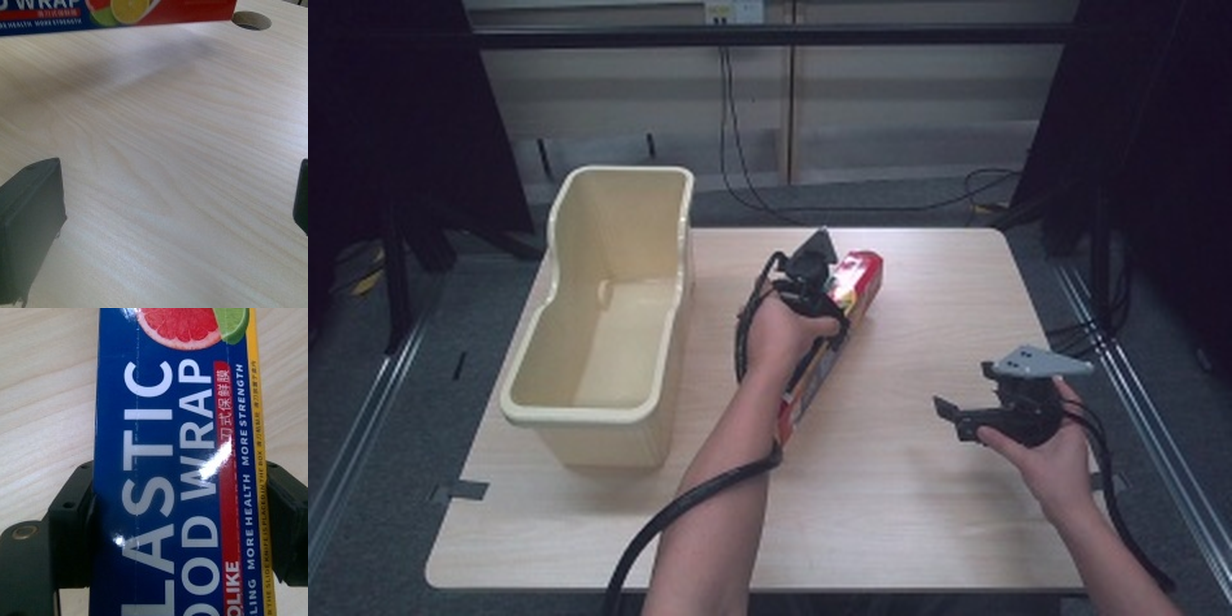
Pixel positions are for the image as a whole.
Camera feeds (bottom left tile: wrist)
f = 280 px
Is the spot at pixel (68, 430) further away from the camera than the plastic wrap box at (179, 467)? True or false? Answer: True.
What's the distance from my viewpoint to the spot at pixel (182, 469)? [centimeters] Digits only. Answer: 7.6
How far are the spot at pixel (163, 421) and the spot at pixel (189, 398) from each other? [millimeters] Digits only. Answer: 10
